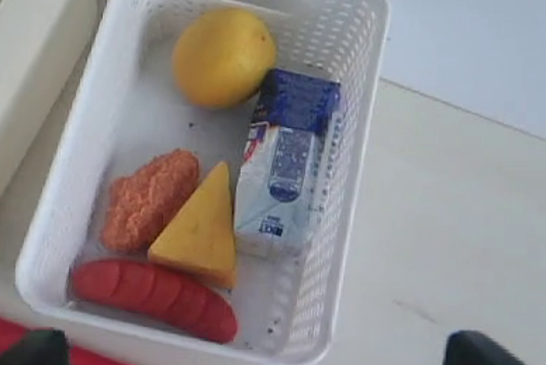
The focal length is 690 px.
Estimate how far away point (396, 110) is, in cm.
45.7
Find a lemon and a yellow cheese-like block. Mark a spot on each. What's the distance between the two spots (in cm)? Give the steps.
Lemon: at (223, 55), depth ≈ 39.4 cm
Yellow cheese-like block: at (194, 243), depth ≈ 37.8 cm
Gap across the image ≈ 10.6 cm
Depth gap = 39.4 - 37.8 = 1.6 cm
Total distance = √(gap across the image² + depth gap²) = √(10.6² + 1.6²) = 10.7 cm
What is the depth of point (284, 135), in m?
0.387
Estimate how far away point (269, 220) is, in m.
0.372
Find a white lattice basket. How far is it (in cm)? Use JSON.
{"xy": [327, 17], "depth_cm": 40.6}
